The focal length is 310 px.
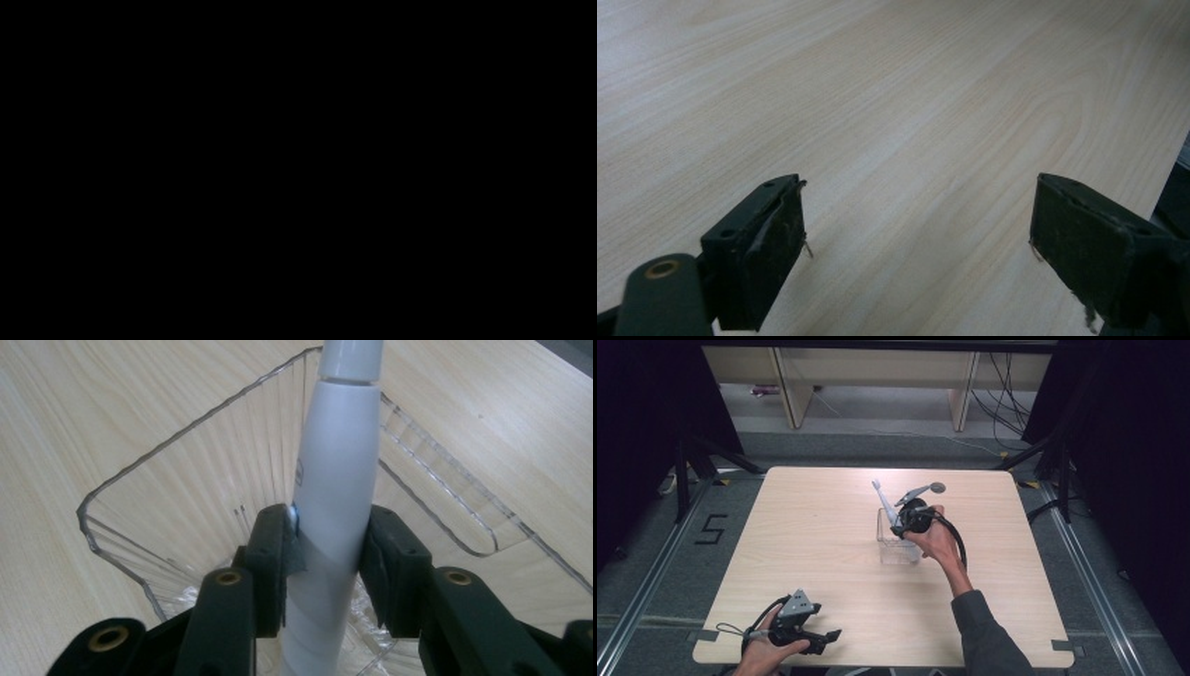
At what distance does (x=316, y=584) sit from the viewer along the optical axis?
93 millimetres

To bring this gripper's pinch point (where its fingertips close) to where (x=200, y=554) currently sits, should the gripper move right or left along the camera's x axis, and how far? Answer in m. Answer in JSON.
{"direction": "left", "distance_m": 0.067}

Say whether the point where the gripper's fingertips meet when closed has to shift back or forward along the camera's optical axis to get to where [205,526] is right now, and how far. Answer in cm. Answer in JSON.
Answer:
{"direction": "forward", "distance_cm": 8.0}

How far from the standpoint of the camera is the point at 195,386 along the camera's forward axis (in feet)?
0.781

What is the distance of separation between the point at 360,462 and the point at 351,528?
0.063ft

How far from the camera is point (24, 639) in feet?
0.540

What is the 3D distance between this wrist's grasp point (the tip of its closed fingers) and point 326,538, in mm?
24

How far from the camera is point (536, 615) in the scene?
181mm

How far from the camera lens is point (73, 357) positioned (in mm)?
245

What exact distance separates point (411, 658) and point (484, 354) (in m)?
0.261

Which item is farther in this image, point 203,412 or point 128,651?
point 203,412

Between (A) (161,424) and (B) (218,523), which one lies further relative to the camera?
(A) (161,424)

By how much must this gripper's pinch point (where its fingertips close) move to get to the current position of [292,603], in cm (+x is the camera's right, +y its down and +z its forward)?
(-1.0, 2.5, -1.4)

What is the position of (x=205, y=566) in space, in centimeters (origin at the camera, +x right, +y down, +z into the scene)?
(-5.5, 3.5, 18.4)

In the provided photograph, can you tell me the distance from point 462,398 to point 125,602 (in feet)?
0.930

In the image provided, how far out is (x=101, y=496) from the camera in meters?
0.198

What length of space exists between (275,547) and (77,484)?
0.625 feet

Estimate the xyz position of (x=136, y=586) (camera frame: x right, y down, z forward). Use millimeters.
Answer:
(-94, 47, 178)

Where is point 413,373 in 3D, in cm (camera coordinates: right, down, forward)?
(9.9, -11.3, 25.4)

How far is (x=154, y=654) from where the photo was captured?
0.202ft

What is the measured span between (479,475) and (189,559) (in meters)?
0.208

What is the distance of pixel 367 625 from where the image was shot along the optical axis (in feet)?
0.570

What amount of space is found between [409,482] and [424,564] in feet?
0.500

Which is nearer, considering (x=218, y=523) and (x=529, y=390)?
(x=218, y=523)

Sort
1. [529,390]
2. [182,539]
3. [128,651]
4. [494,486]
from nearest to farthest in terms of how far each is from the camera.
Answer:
[128,651] → [182,539] → [494,486] → [529,390]

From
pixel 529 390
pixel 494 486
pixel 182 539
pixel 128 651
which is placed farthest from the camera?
pixel 529 390

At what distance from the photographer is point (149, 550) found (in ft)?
0.611
